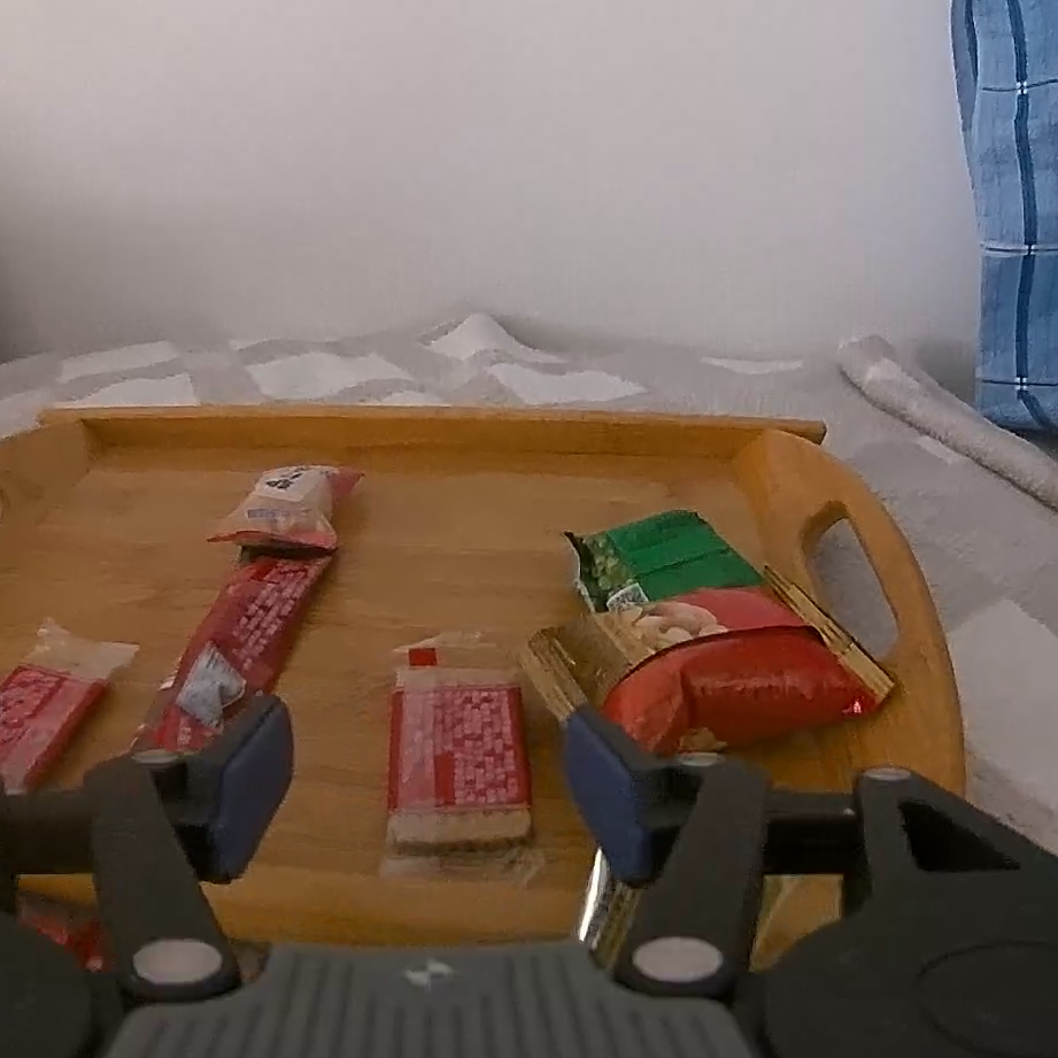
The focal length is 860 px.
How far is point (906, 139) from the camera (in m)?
0.474
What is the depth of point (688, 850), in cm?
7.4
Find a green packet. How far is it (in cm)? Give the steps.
Location: (655, 557)
Opposite edges: (577, 571), (730, 545)
Size in pixels = sqrt((730 - 577)**2 + (571 - 545)**2) = 155 px
True size ~ 5.1 cm
Depth = focal length * true size / size in pixels = 860 * 5.1 / 155 = 28.3 cm
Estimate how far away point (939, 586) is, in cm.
28.9
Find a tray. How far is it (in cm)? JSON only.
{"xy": [463, 506], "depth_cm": 33.4}
